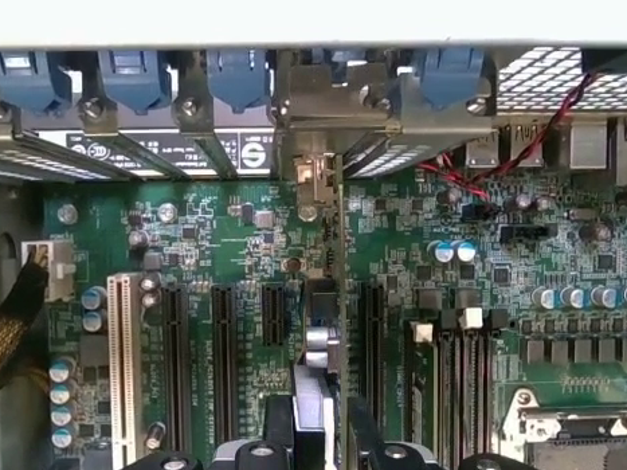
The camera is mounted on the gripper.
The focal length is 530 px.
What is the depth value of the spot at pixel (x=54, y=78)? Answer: 98 mm
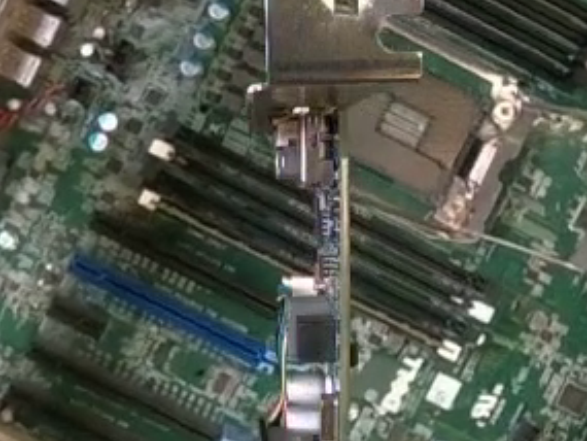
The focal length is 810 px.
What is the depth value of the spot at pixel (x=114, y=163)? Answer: 343 mm
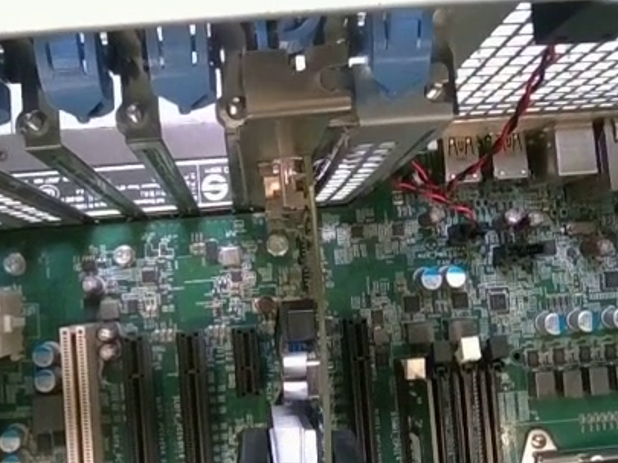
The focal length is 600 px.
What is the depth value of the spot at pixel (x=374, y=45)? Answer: 113 mm
